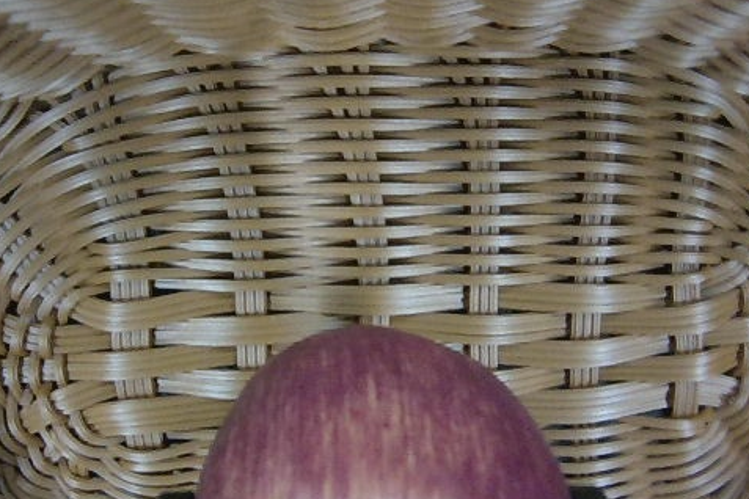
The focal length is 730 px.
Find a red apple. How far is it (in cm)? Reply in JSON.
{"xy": [383, 490], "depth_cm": 12.0}
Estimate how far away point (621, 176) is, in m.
0.203
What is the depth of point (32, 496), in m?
0.219
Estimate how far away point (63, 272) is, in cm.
20.0
